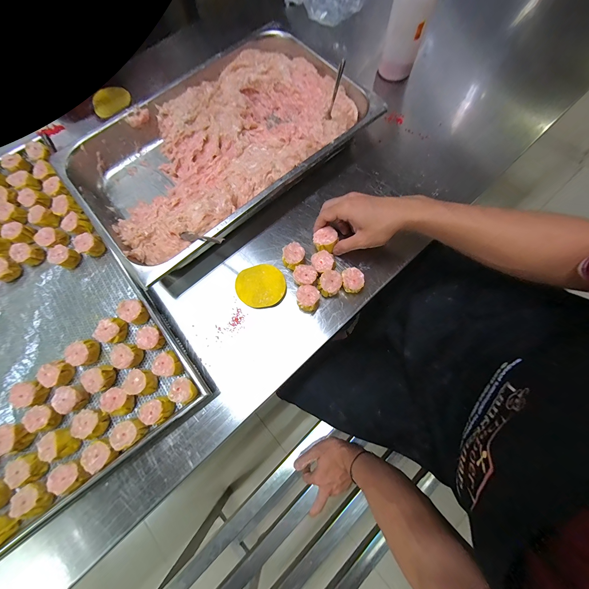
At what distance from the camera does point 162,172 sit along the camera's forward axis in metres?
0.510

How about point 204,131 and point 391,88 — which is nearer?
point 204,131

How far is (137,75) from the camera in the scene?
104.8 cm

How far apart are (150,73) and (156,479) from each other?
140.7 centimetres

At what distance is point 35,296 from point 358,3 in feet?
3.102

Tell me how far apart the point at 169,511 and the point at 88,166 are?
1.403 m

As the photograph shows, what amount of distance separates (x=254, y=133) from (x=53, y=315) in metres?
0.485

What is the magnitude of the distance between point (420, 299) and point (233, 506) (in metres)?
1.162

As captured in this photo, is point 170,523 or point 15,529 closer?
point 15,529

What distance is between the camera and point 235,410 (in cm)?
38.9

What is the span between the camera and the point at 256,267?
438mm

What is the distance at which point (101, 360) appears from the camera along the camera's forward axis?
1.366 ft

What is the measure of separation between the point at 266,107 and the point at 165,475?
690 millimetres

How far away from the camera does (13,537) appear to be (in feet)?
1.130

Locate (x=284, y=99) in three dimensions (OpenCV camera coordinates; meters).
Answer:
(-0.021, -0.403, 0.534)

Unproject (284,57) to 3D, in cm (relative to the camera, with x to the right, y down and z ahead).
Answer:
(-2.1, -49.7, 54.1)

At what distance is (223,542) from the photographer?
20.46 inches

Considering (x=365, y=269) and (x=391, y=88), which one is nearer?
(x=365, y=269)

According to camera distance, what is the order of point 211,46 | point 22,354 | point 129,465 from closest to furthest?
point 129,465, point 22,354, point 211,46

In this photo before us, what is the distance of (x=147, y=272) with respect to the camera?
391 mm

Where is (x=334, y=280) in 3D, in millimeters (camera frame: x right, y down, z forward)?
(64, -22, 412)

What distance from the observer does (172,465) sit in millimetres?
373

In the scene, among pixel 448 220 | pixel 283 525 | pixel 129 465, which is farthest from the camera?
pixel 283 525
